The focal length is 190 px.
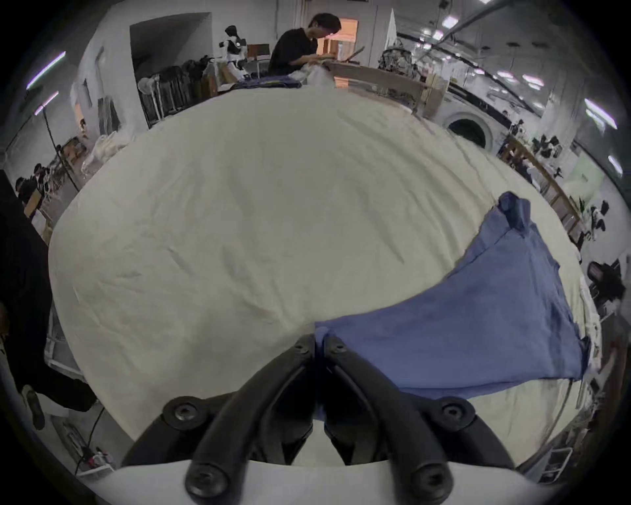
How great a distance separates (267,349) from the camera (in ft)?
0.417

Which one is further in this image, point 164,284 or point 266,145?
point 266,145

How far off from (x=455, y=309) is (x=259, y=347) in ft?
0.645

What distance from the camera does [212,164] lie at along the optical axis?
23.0 cm

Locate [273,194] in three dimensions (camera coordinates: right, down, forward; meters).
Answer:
(-0.048, -0.067, 0.205)

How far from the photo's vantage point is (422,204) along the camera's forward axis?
226mm

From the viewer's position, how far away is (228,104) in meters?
0.414

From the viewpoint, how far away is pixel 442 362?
13.6cm

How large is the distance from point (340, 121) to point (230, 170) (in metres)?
0.281

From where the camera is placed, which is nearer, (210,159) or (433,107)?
(210,159)

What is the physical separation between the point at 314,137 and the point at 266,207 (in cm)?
19.0

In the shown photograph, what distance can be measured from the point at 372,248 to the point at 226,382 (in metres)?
0.177

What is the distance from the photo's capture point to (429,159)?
31.3 cm

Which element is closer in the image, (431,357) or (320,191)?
(431,357)

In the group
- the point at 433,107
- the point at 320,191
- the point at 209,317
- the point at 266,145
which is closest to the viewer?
the point at 209,317

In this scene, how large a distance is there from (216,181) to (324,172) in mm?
144

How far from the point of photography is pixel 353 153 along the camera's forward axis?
27.2 cm

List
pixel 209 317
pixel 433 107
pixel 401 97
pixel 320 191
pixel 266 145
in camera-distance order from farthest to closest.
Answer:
pixel 401 97 → pixel 433 107 → pixel 266 145 → pixel 320 191 → pixel 209 317

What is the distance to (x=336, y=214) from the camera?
0.652 feet

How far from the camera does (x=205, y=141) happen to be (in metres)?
0.270

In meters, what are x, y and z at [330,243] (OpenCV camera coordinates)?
(0.014, -0.009, 0.180)

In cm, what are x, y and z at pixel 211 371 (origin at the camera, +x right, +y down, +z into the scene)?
(-8.1, 9.3, 11.2)

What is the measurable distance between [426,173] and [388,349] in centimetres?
29.4
